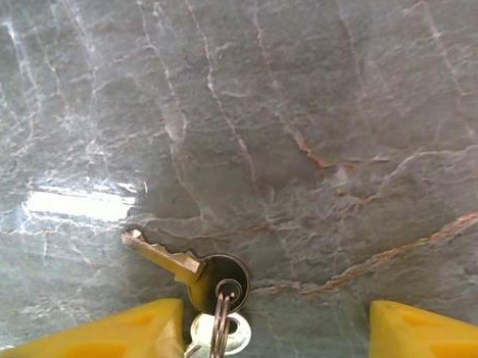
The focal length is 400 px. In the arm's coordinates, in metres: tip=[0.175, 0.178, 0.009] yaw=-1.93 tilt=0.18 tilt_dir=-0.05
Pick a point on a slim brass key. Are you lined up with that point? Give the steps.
Slim brass key: at (165, 256)
Where the gripper would land: (279, 316)
Offset right in the picture ≈ -0.025 m
Offset up in the picture ≈ 0.015 m
Picture right, in the arm's axes = (cos(yaw), sin(yaw)) = (cos(-1.93), sin(-1.93)) = (-0.352, -0.936)
Picture up, in the arm's axes = (-sin(yaw), cos(yaw)) = (0.936, -0.352)
Move = offset right × picture right + offset up × picture up = -0.025 × (-0.352, -0.936) + 0.015 × (0.936, -0.352) = (0.023, 0.018) m
Goal = tip + move = (0.175, 0.178) + (0.023, 0.018) = (0.198, 0.196) m
Distance to move = √(0.023² + 0.018²) = 0.029 m
Lined up (within 0.02 m)? 0.029 ≥ 0.02, so no
